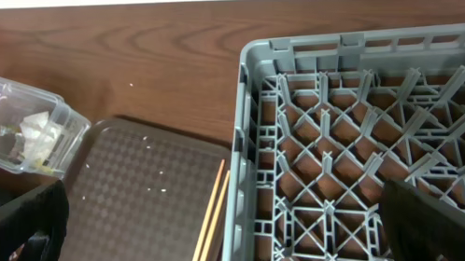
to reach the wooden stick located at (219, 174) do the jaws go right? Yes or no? no
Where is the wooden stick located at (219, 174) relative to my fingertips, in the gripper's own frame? left by 11 millimetres, then down by 230 millimetres, then forward by 293 millimetres
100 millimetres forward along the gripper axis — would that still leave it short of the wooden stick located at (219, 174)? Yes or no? yes
